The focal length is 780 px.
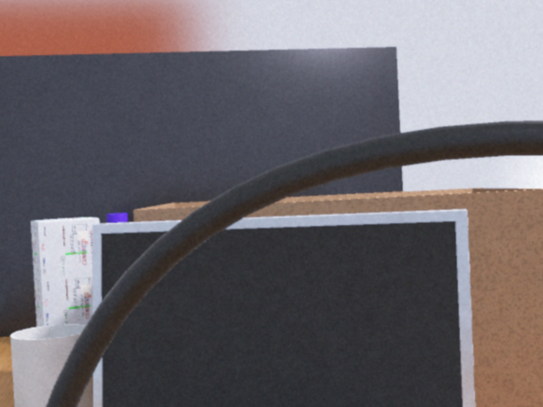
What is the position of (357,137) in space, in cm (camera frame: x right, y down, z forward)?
(15.8, -12.1, 143.3)

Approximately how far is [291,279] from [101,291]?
0.18 meters

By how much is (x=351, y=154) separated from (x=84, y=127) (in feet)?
3.83

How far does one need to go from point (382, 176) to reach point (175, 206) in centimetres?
54.2

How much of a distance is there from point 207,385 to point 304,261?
0.443 feet

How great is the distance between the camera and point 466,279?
607 millimetres

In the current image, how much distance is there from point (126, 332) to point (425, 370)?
0.26m

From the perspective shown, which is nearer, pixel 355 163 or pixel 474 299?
pixel 355 163

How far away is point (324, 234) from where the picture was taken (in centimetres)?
64.0

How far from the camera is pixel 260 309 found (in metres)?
0.65

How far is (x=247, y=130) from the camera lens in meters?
1.40

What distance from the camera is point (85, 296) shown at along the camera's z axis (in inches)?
36.85

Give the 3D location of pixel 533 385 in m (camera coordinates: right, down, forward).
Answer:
(0.244, 0.170, 0.729)

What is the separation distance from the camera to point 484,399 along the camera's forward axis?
729 millimetres

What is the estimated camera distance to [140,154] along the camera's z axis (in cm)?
136.9

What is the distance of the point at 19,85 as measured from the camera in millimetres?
1334

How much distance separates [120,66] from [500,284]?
2.801 ft

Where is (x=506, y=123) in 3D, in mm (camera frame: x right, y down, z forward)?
(71, -24, 236)

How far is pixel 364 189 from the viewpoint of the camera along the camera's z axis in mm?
1436
